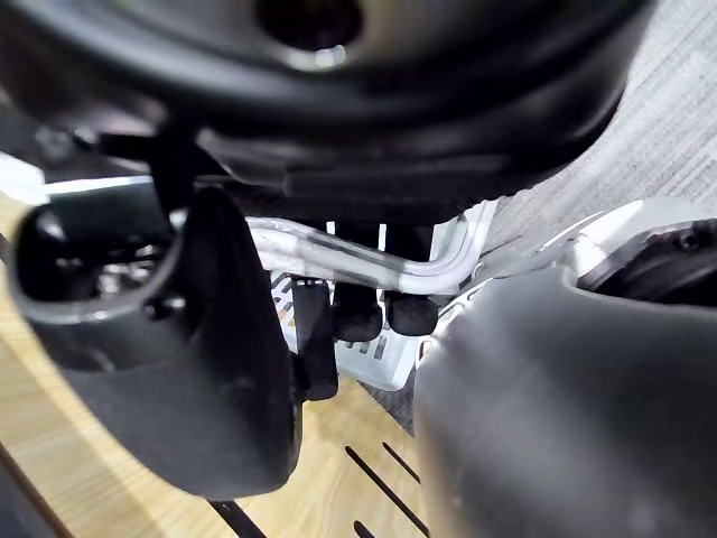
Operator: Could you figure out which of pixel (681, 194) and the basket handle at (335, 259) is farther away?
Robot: Pixel (681, 194).
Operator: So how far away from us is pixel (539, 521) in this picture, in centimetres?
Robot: About 7.9 centimetres.
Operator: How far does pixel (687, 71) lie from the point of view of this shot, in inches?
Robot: About 22.9 inches.
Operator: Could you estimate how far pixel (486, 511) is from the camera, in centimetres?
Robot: About 9.3 centimetres.
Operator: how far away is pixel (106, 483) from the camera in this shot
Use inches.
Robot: About 8.0 inches.
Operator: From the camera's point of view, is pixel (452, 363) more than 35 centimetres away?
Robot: No.
